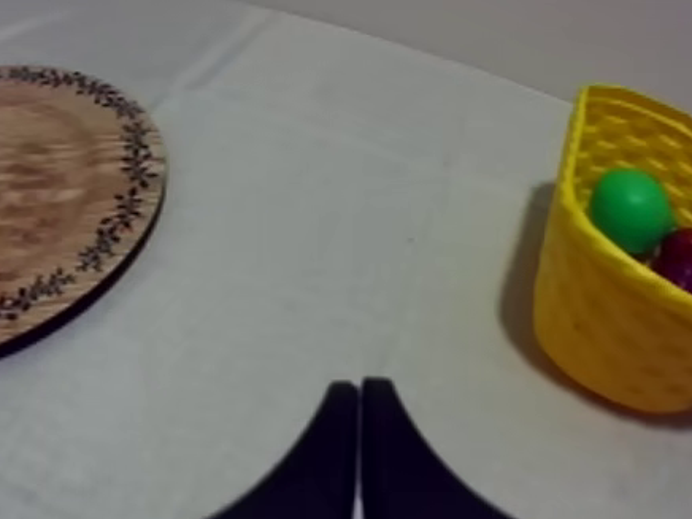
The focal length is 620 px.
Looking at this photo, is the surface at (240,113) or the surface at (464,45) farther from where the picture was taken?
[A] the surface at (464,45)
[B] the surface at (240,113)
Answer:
[A]
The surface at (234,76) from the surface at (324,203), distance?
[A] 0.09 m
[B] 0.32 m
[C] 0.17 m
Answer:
[C]
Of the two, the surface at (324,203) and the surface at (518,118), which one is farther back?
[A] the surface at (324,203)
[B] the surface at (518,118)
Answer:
[B]
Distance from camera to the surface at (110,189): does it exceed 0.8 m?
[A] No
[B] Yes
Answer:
[A]
